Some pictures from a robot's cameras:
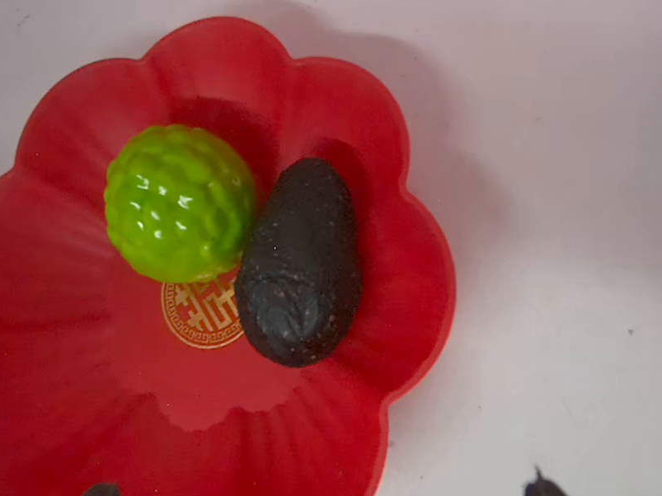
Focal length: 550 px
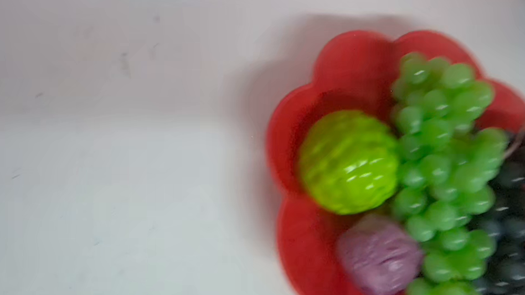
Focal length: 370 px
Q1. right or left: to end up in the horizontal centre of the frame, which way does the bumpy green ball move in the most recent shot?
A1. left

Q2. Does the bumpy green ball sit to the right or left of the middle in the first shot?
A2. left

